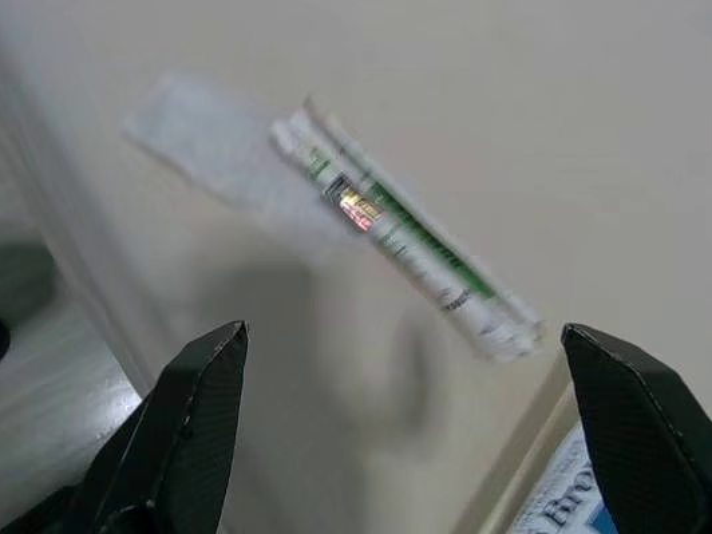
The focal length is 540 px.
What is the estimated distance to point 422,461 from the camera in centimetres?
20.3

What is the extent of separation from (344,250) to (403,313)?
3.4cm

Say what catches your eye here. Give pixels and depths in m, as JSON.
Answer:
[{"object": "tube", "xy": [403, 230], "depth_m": 0.217}]

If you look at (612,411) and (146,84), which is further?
(146,84)

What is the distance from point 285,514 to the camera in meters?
0.190

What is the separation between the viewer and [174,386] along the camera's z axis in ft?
0.261

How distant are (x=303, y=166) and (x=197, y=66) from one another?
0.057m

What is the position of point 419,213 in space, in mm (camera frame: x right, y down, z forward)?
(25, -22, 217)

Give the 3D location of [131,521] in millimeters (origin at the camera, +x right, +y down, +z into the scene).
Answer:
(-26, 29, 63)

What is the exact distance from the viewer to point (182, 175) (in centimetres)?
20.4

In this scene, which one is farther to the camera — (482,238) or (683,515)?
(482,238)

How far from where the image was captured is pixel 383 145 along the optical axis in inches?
8.81

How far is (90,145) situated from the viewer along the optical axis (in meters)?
0.204

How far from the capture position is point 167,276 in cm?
19.8

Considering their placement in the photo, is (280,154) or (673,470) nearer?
(673,470)

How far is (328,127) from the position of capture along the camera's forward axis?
0.220 meters

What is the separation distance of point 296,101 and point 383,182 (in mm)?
48

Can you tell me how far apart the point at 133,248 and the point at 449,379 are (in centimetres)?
12.9
